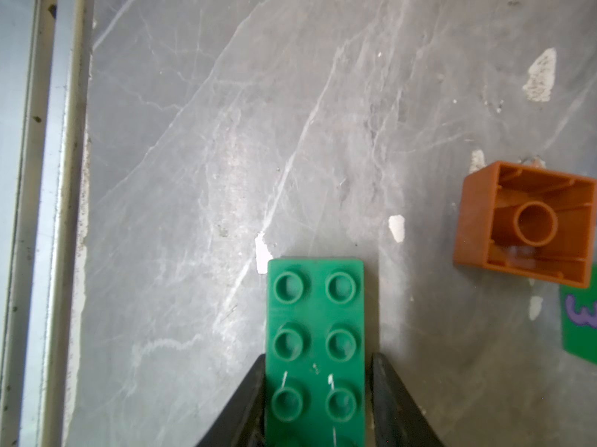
[request] Hey, which is nearer the camera, the grey table at pixel (183, 155) or the long green brick at pixel (314, 348)? Tell me briefly.
[reply] The long green brick, it seems.
[request] Hey, which is nearer the camera, the surface at (98, 247) or the orange brick at pixel (528, 224)? Tell me briefly.
[reply] The orange brick at pixel (528, 224), it seems.
[request] Hey, which is nearer the camera, the surface at (96, 417) or the surface at (349, 316)? Tell me briefly.
[reply] The surface at (349, 316), it seems.
[request] Could you tell me how far apart the grey table at pixel (183, 155) and the surface at (282, 65) really are? Tell me briefly.
[reply] Approximately 5.5 cm.
[request] Measure the orange brick at pixel (528, 224) to the long green brick at pixel (314, 348), straight line. Tell me briefly.
[reply] About 8.2 cm, straight-line.
